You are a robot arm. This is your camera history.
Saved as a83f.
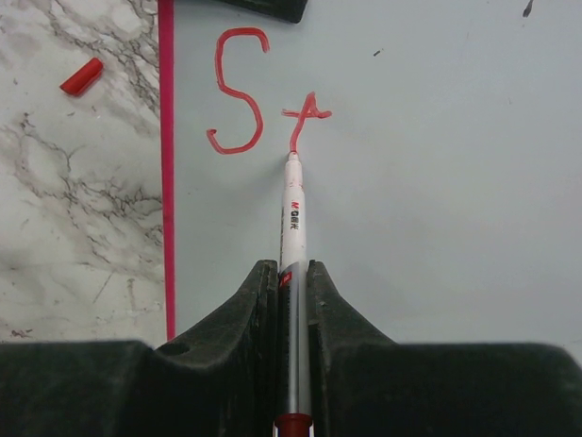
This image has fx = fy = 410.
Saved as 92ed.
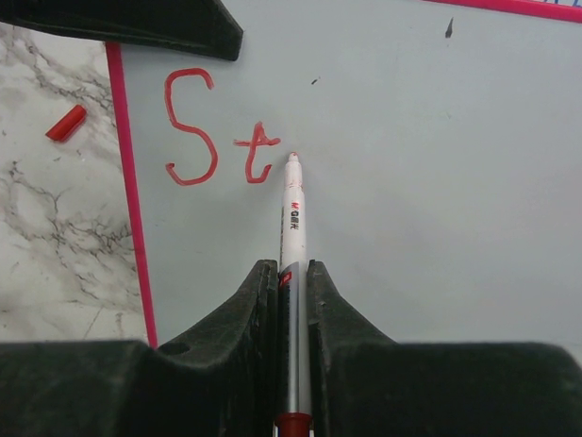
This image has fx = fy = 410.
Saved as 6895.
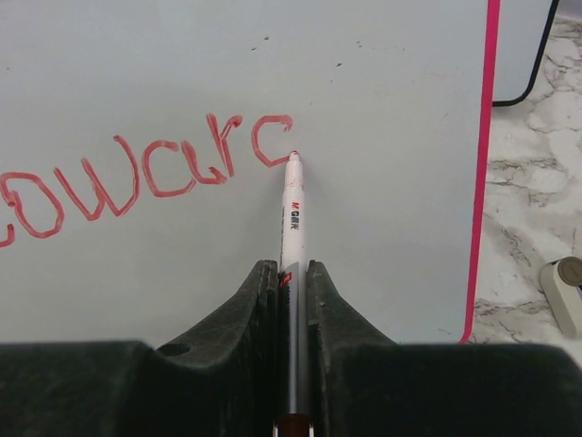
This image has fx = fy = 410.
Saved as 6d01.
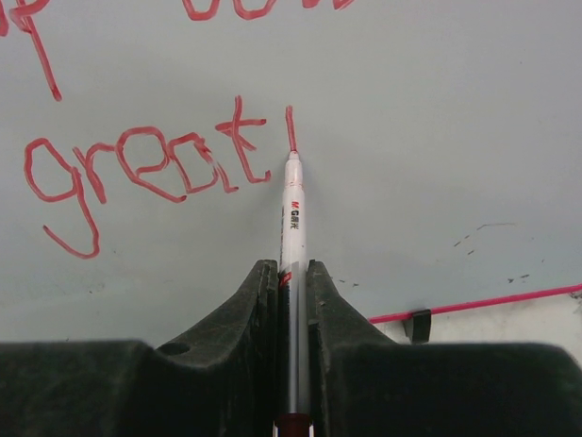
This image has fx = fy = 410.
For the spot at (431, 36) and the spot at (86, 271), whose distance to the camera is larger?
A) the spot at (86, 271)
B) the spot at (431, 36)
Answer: A)
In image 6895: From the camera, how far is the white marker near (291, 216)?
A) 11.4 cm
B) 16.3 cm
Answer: B)
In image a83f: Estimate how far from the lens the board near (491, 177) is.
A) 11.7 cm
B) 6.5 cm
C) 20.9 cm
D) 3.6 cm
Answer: C)
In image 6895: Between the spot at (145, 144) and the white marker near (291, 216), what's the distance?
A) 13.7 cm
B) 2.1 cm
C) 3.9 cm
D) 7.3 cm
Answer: D)
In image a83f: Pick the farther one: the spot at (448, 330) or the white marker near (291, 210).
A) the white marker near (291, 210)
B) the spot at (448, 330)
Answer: B)
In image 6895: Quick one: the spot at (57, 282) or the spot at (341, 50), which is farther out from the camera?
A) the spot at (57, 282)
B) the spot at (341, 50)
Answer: A)
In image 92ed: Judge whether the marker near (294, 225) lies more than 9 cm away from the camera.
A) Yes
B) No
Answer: A)
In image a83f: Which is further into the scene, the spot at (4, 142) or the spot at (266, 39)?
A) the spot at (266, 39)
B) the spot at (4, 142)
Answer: B)
